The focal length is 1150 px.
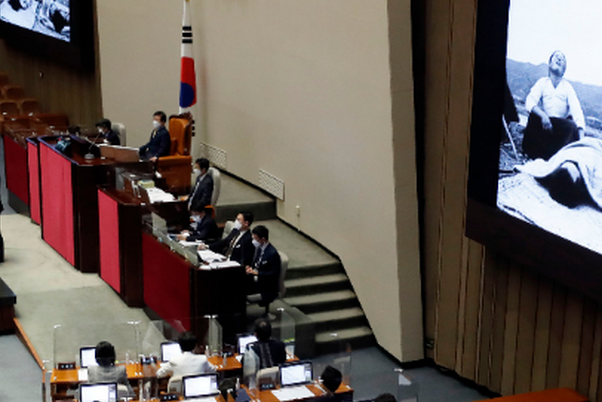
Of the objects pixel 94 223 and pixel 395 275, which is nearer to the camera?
pixel 395 275

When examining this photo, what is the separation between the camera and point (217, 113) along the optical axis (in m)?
14.7

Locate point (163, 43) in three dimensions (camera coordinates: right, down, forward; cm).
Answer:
(-183, -211, 1559)

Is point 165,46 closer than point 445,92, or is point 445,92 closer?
point 445,92

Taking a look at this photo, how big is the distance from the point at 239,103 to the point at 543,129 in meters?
5.71

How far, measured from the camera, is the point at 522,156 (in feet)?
30.6

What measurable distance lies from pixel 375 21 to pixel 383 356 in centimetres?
331

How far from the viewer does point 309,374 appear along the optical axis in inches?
375

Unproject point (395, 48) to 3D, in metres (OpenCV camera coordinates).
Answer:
(0.86, -1.40, 10.54)

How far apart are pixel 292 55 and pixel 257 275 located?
2797 mm

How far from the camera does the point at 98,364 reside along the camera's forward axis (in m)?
9.43

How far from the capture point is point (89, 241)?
13369 mm

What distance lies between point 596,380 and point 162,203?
207 inches

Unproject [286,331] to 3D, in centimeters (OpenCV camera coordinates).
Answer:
(-12, 115, 1026)

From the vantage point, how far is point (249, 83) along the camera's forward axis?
1373cm

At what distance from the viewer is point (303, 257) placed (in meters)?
12.3

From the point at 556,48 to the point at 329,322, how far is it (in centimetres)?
411

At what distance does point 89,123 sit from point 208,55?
4496mm

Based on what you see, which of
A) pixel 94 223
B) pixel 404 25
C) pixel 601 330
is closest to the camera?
pixel 601 330

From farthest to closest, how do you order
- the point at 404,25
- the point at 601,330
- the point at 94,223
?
the point at 94,223
the point at 404,25
the point at 601,330

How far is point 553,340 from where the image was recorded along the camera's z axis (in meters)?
9.54

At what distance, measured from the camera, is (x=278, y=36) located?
12.9 m
